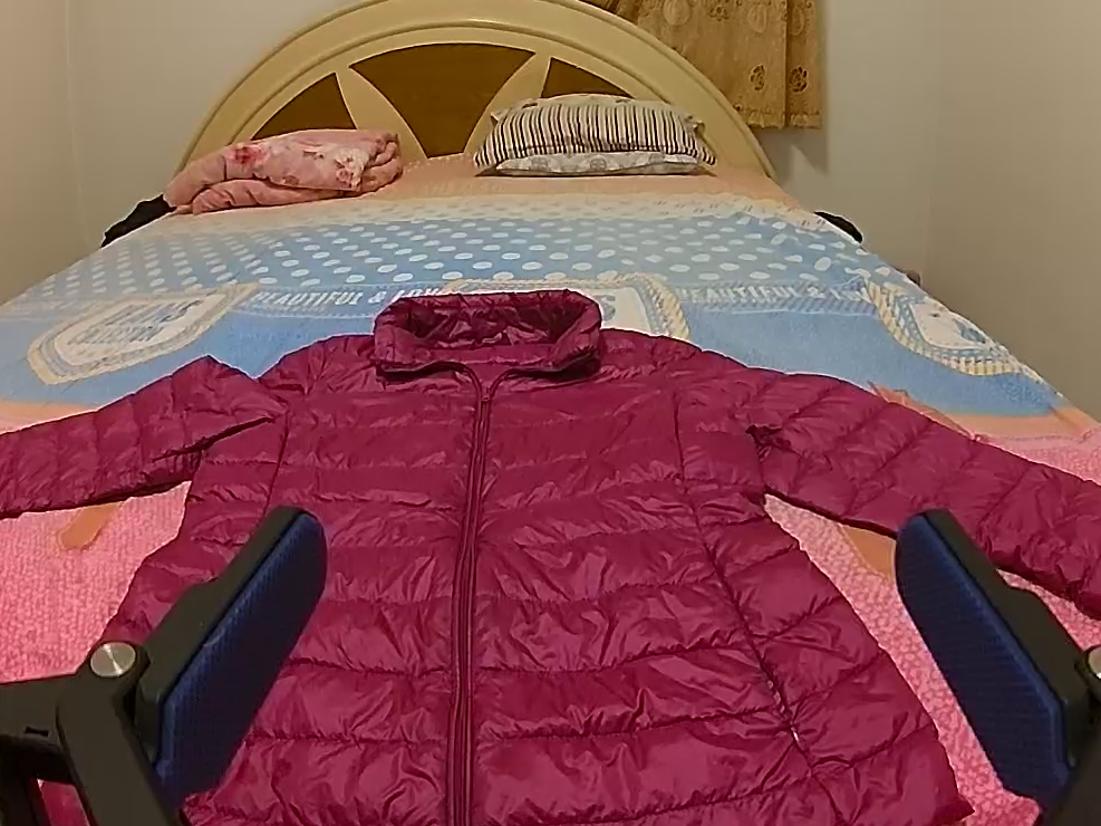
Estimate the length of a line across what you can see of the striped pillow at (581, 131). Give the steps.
Actual size: about 55.0 cm
Endpoints: (489, 134), (700, 128)
Size in pixels = sqrt((700 - 489)^2 + (134 - 128)^2) = 211 px
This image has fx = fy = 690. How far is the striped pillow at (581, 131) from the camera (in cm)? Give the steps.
Distance = focal length * actual size / size in pixels = 690 * 55.0 / 211 = 179.9 cm
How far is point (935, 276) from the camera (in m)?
2.12
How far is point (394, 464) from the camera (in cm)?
48.1
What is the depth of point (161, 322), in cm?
79.4
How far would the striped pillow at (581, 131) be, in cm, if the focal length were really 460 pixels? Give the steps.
Distance = focal length * actual size / size in pixels = 460 * 55.0 / 211 = 119.9 cm
